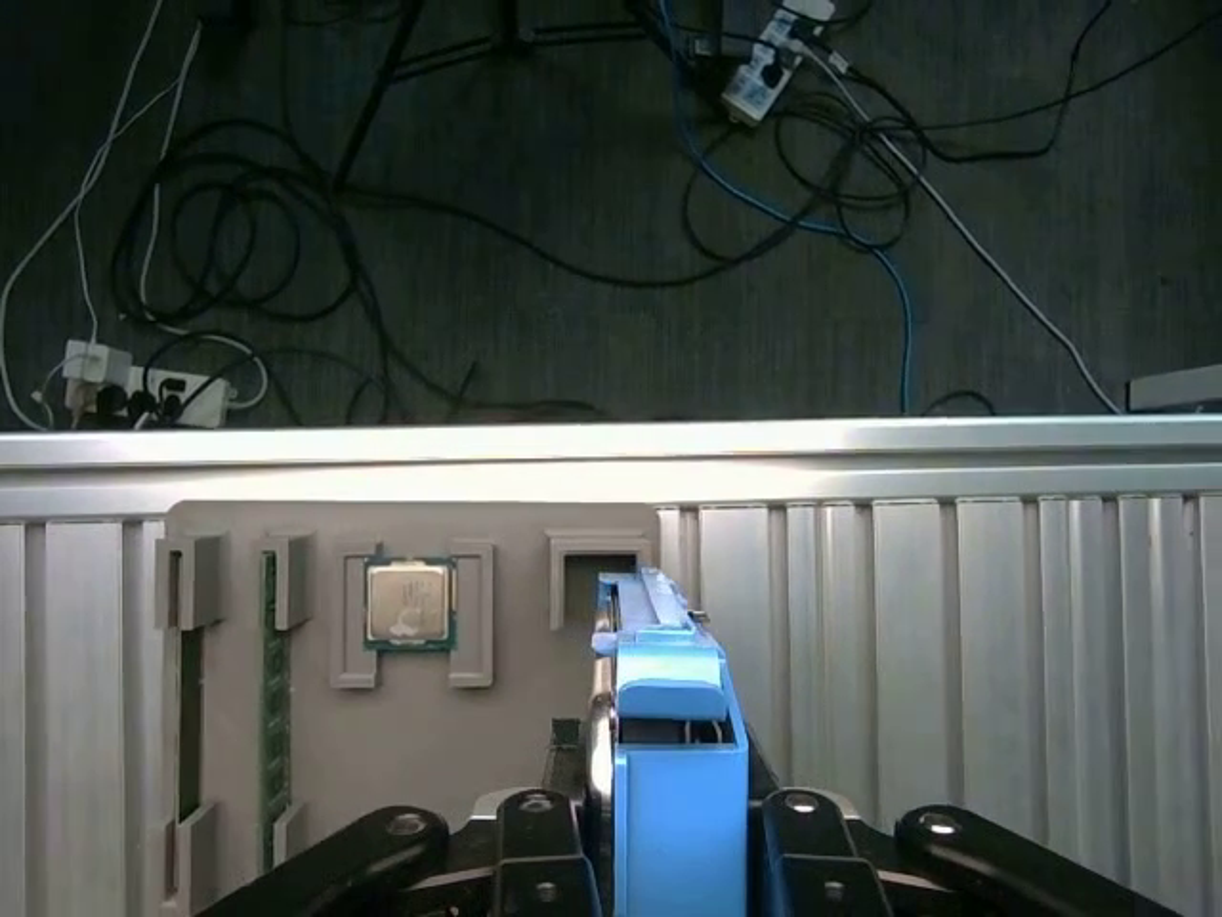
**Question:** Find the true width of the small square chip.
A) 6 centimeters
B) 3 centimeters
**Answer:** B

